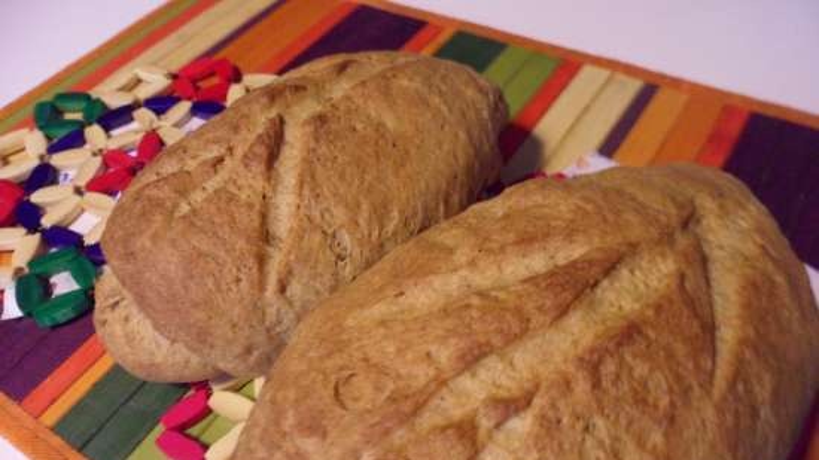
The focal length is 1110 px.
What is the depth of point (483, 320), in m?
0.44
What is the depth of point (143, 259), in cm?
49.1
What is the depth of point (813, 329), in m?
0.47
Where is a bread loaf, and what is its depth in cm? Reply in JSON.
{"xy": [288, 207], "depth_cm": 49.8}
